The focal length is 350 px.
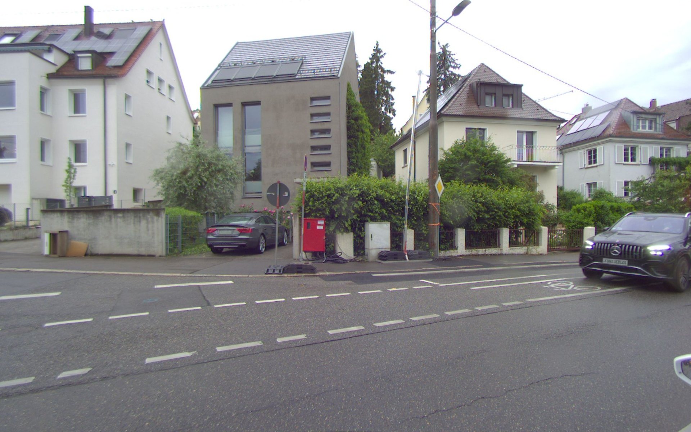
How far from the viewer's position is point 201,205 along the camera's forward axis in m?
17.7

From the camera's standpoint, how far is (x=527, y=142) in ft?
90.9

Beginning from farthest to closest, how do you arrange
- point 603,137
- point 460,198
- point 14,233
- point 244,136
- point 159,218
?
point 603,137 → point 244,136 → point 14,233 → point 460,198 → point 159,218

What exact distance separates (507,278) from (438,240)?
185 inches

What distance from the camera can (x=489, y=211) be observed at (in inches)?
571

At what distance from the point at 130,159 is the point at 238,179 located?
1189 cm

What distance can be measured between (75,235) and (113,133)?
41.7ft

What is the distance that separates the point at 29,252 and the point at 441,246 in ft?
45.9

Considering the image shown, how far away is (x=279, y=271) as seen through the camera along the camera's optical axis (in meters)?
8.83

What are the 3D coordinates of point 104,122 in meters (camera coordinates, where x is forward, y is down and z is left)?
(21.80, -5.70, 15.02)

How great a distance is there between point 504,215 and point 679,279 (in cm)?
655

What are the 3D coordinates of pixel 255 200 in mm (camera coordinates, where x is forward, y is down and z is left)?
(19065, -946, 4990)

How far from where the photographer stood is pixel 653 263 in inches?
325

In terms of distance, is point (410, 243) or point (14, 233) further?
point (14, 233)

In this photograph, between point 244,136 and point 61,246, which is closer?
point 61,246

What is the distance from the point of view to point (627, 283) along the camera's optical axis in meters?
8.35

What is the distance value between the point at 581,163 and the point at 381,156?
1948cm

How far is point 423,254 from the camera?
11726mm

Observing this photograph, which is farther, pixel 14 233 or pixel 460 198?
pixel 14 233

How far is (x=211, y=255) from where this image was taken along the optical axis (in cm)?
1130

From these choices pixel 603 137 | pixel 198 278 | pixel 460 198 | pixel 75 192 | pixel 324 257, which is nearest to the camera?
pixel 198 278

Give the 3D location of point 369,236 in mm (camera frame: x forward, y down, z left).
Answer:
(11374, 542, -700)

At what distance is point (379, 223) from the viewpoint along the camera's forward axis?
1150cm
